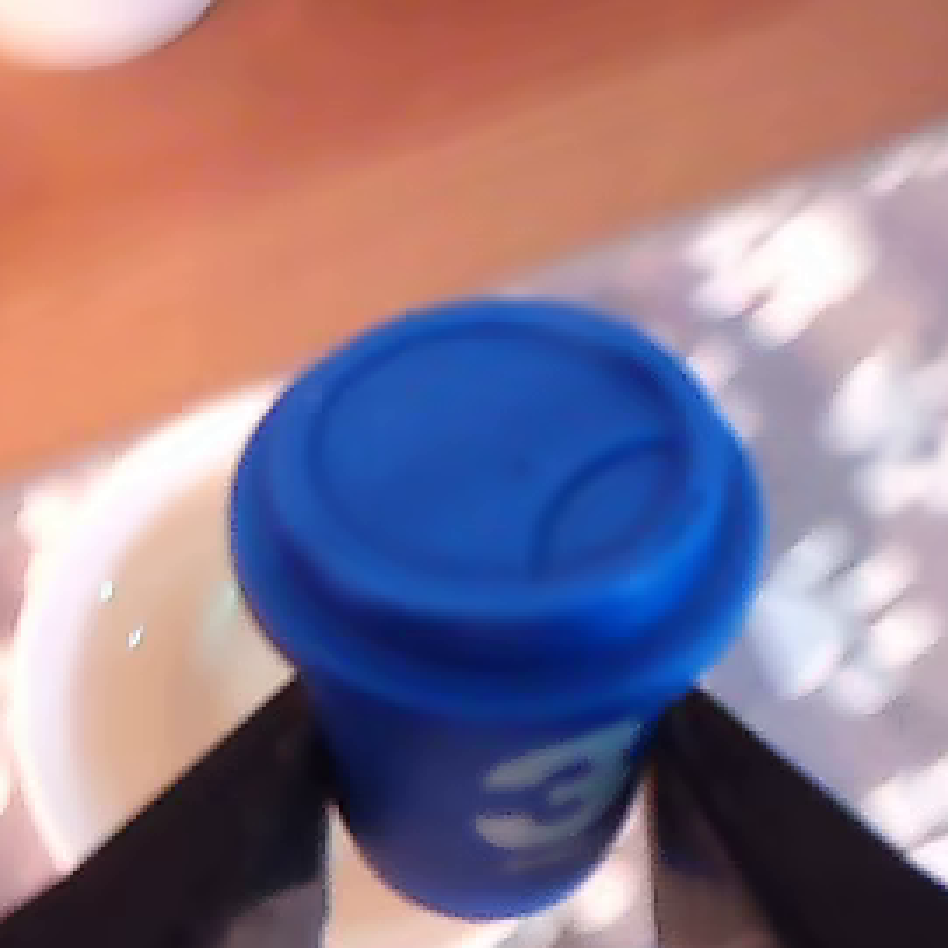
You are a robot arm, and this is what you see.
Compute the depth of the blue coffee capsule in camera coordinates.
Answer:
The blue coffee capsule sits about 89 mm away.
Let's figure out how wide the blue coffee capsule is.
Answer:
My estimate is 30 mm.
